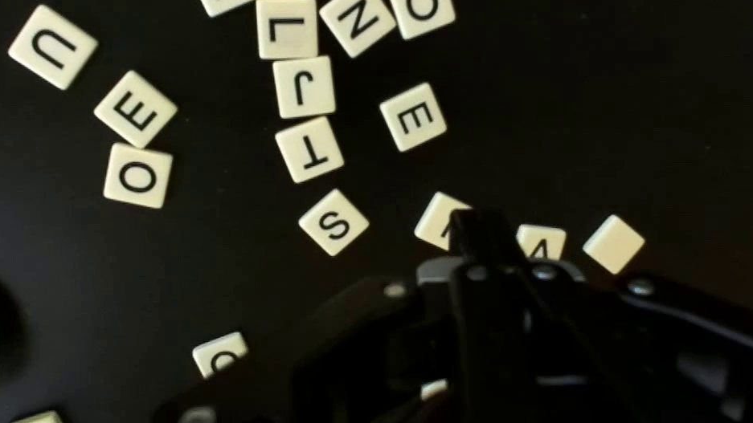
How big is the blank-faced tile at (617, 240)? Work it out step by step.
Real size ≈ 1.9 cm
Opposite edges: (598, 263), (629, 226)
Size in pixels = √((629 − 598)² + (263 − 226)²) = 48 px
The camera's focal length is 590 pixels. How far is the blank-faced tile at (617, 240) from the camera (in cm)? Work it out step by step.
Depth = focal length × real size / size in pixels = 590 × 1.9 / 48 = 23.4 cm
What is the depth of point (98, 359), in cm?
21.4
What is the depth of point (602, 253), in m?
0.24
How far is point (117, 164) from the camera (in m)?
0.19
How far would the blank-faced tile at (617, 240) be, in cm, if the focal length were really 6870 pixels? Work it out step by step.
Depth = focal length × real size / size in pixels = 6870 × 1.9 / 48 = 271.9 cm
